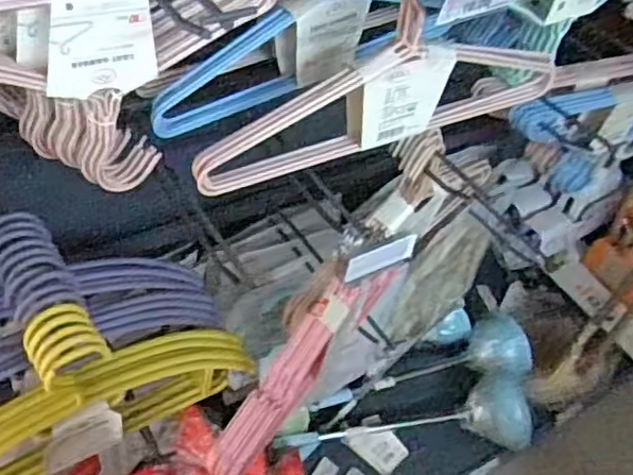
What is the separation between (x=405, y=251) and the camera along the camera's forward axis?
28.47 inches

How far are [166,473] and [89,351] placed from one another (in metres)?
0.669

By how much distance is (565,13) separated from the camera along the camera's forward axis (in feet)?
2.589

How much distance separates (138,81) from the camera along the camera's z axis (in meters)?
0.521

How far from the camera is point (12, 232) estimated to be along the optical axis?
635mm

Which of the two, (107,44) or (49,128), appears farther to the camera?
(49,128)

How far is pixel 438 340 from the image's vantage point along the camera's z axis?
1664mm

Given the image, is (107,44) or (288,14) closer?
(107,44)

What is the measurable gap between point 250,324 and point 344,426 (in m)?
0.541

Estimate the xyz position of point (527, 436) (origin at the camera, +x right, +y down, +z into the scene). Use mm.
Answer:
(433, 409, 1495)

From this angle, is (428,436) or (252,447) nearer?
(252,447)

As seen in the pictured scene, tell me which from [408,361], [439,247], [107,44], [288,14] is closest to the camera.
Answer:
[107,44]

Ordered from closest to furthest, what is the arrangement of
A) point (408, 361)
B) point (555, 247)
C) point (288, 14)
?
point (288, 14)
point (555, 247)
point (408, 361)

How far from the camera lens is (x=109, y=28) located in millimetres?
483

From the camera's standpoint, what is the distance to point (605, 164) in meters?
1.448

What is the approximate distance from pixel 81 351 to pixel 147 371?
107mm

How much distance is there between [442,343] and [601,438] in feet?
1.315

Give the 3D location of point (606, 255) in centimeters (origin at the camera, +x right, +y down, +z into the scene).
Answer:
(65.7, 3.7, 162.5)

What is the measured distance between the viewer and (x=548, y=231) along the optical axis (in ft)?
5.037

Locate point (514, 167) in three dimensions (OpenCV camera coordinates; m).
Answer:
(0.394, -0.144, 1.398)

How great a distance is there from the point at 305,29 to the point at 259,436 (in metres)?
0.413

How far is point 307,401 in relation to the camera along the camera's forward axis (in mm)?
1402

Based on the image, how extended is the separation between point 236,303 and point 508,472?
83.0 centimetres
